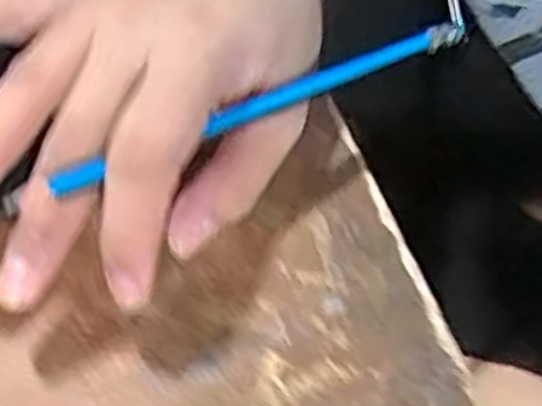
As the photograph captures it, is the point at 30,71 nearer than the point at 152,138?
No

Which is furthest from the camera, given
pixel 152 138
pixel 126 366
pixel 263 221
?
pixel 263 221

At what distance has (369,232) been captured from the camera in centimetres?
29.3

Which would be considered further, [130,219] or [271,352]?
[271,352]

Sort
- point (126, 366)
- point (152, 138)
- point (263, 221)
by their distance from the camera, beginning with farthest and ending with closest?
point (263, 221)
point (126, 366)
point (152, 138)

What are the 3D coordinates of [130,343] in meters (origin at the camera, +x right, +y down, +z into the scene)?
(-0.043, 0.043, 0.266)

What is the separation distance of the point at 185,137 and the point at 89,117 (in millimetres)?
31

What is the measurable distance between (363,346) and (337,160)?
72mm

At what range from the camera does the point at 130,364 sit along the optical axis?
26.3 centimetres

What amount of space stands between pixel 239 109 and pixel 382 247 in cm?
6.7

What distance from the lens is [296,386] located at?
0.856 ft

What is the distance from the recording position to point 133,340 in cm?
26.7

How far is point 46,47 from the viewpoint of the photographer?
0.27 meters

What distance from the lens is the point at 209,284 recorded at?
0.913 feet

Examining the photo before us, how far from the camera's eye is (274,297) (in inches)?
10.89

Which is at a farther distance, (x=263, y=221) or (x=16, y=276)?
(x=263, y=221)

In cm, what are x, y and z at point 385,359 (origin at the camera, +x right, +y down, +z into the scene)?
(3.5, 4.8, 26.4)

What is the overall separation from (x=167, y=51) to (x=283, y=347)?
95 millimetres

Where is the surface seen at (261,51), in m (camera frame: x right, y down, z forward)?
(-0.003, -0.047, 0.275)

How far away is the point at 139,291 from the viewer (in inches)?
9.74

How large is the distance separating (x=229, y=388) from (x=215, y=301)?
29 mm

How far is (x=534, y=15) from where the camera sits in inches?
10.80
